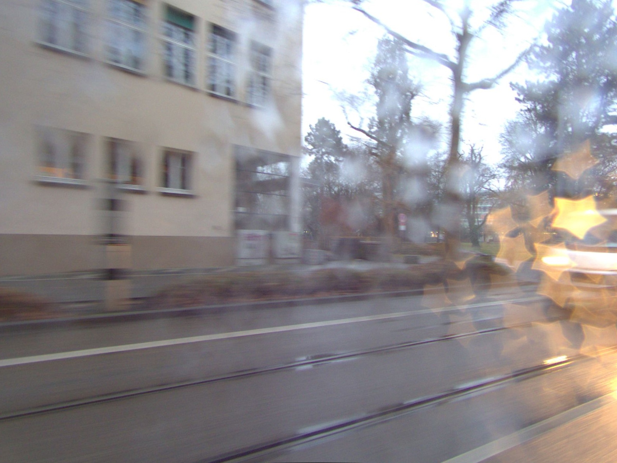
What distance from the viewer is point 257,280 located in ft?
27.1

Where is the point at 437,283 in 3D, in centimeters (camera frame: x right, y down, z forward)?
(366, 140, 1063)

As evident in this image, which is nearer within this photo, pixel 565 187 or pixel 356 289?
pixel 356 289

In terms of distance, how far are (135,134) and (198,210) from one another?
3.19 meters

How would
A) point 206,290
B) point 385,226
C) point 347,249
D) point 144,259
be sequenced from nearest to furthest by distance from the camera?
point 206,290 → point 144,259 → point 347,249 → point 385,226

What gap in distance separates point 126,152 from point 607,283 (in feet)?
44.3

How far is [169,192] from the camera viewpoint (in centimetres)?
1349

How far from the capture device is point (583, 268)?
763 centimetres

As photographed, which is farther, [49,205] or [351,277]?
[49,205]

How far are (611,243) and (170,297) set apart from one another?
8.56 m

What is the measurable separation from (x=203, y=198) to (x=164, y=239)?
2059mm

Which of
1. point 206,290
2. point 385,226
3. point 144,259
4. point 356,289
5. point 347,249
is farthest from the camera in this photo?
point 385,226

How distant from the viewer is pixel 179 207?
13.8 meters

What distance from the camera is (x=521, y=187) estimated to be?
106 ft

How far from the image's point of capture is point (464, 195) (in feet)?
37.5

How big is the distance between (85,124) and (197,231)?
4782mm

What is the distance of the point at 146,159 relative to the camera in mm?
12994

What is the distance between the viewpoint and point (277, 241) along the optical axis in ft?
53.2

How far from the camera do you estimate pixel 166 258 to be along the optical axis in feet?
44.3

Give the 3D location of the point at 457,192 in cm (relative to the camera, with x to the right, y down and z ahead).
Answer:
(456, -115, 1154)

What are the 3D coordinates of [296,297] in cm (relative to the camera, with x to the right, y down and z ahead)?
(-25, 138, 827)

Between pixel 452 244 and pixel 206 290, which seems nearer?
pixel 206 290

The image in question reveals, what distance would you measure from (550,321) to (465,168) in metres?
5.04
